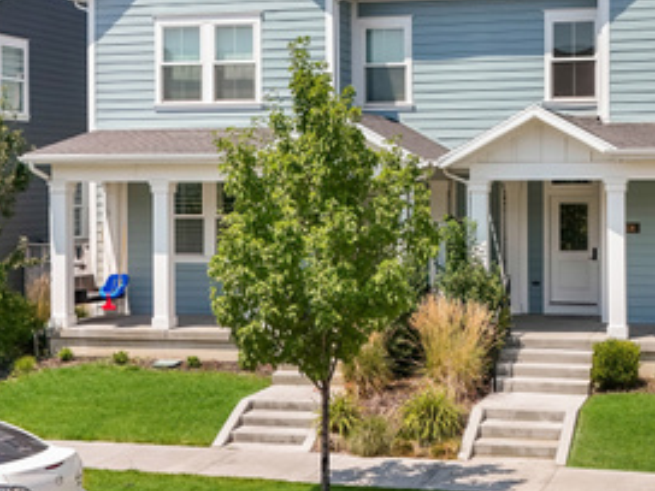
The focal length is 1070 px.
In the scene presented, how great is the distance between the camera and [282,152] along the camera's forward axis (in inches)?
471

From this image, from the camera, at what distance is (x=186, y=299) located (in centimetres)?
2219

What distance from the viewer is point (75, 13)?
2831cm

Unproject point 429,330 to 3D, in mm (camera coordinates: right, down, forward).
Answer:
(1564, 1304, 16298)

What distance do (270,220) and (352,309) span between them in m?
1.32

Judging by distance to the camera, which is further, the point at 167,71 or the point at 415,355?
the point at 167,71

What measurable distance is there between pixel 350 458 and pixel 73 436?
440 cm

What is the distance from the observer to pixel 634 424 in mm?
14355

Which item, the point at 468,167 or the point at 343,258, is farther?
the point at 468,167

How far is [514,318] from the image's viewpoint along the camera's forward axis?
63.7ft

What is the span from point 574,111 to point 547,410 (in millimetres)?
6830

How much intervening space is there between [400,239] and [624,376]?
5649mm

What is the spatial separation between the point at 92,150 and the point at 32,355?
4.00 metres

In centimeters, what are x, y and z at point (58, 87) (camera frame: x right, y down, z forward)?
(-661, -396, 2773)

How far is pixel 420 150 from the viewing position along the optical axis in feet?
63.4

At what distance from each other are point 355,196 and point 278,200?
2.88 ft

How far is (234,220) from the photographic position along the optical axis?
11.9 m

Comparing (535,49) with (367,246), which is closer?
(367,246)

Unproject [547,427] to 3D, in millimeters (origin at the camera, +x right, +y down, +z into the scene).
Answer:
(3044, 2525, 14642)

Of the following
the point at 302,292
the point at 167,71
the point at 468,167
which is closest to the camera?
the point at 302,292

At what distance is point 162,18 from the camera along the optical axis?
21.2m

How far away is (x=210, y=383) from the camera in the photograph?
17.8 meters

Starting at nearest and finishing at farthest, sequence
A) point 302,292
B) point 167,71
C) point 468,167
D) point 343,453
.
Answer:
1. point 302,292
2. point 343,453
3. point 468,167
4. point 167,71
